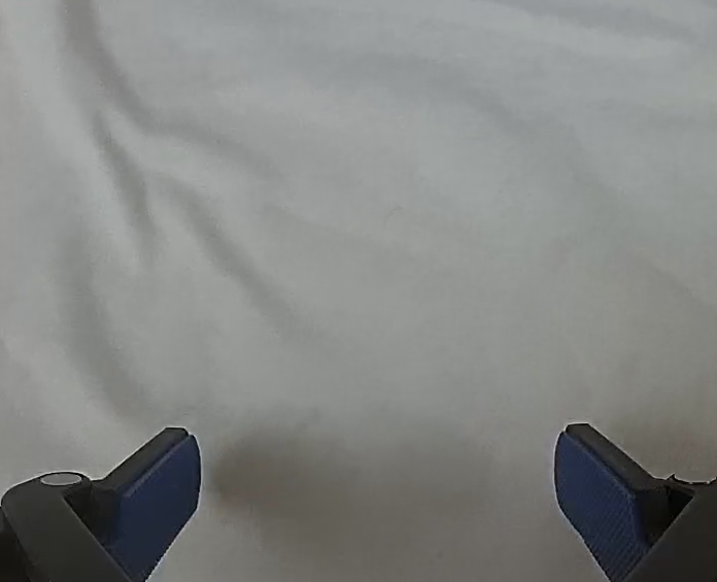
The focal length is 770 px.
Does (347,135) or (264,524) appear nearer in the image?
(264,524)

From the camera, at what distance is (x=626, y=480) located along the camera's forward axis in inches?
4.36

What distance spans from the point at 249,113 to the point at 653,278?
129 millimetres

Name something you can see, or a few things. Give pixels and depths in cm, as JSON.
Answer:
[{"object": "cream T-shirt", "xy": [378, 121], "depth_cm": 23.0}]

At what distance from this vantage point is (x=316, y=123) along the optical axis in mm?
230

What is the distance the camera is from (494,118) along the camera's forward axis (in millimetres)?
231

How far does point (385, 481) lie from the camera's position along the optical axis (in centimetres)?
17.1

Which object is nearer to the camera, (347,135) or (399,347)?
(399,347)

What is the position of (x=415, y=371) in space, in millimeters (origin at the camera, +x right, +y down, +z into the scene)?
(14, 19, 185)

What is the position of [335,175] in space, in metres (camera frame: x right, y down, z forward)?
(-0.007, -0.033, 0.218)

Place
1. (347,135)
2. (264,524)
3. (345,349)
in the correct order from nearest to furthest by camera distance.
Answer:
(264,524) < (345,349) < (347,135)

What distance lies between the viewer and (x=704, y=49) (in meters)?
0.25

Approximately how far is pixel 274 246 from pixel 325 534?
3.11 inches

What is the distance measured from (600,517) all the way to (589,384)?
0.07m

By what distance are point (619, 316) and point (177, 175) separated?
13.0 centimetres

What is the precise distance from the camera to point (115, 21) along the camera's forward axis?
261 mm

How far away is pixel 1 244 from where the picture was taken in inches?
8.13

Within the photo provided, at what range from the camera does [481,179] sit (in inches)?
8.55
